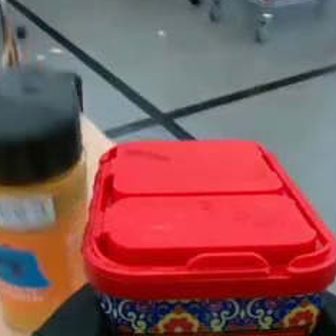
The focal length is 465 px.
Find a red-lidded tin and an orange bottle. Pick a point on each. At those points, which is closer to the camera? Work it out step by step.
Red-lidded tin: pixel (209, 318), depth ≈ 7.9 cm
Orange bottle: pixel (23, 195), depth ≈ 16.2 cm
Depths: 7.9 < 16.2
Closer to the camera: red-lidded tin
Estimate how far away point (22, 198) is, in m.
0.163
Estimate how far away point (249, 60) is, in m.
2.623
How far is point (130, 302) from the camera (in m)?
0.077
